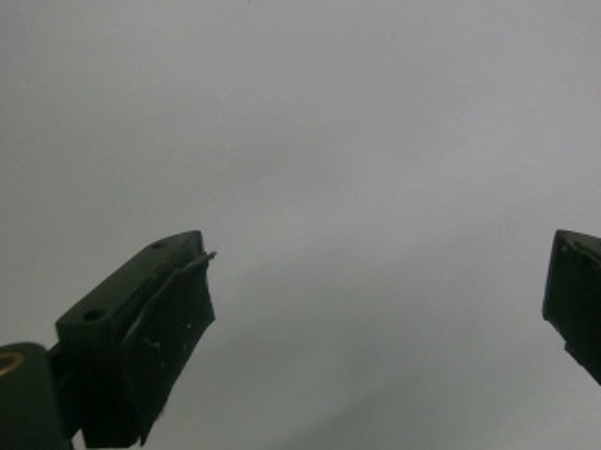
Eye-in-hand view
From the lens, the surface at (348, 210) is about one hundred sixty-nine millimetres away.
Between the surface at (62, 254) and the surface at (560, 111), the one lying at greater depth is the surface at (560, 111).
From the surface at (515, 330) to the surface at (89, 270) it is one hundred seventy-eight millimetres.
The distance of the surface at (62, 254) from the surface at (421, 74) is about one hundred sixty-one millimetres.
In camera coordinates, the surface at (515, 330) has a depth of one hundred seventy-six millimetres.
